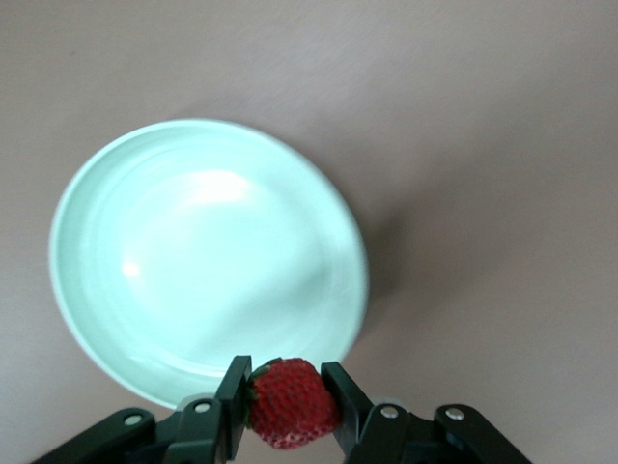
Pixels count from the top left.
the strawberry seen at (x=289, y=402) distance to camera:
5.1 inches
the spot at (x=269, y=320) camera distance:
10.1 inches
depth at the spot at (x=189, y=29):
8.6 inches
